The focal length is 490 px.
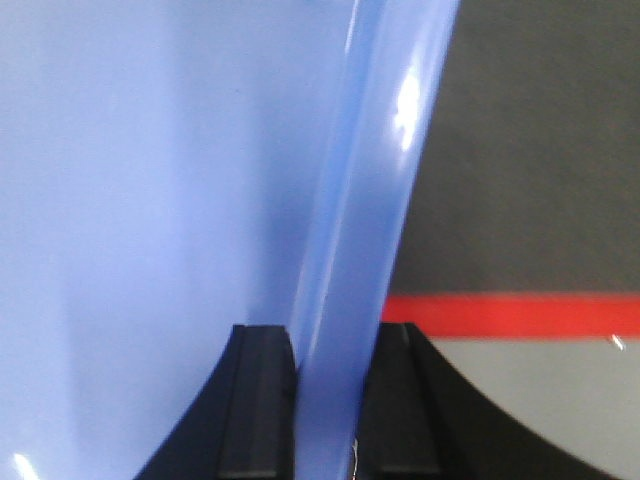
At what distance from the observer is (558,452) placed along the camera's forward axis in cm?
6.6

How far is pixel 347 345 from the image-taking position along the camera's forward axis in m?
0.101

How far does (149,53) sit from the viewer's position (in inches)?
6.00

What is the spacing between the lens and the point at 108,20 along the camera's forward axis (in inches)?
5.96

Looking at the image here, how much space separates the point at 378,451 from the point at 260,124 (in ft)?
0.358

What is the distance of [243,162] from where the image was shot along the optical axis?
0.519 feet

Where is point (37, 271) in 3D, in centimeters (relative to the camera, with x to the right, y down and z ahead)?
(-8.9, 1.5, 15.7)

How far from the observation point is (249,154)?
15.8 cm

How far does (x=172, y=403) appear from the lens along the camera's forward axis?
16.6cm

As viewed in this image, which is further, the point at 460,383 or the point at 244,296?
the point at 244,296

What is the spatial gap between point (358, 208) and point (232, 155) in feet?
0.203

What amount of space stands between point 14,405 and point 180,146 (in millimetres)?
101

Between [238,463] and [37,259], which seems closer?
[238,463]

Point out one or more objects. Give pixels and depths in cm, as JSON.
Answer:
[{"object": "tray floor", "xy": [130, 200], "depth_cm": 15.7}]

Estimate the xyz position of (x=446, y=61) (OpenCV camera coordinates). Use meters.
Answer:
(0.049, -0.063, 0.192)

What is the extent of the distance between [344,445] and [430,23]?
0.089m

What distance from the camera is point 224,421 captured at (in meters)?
0.077
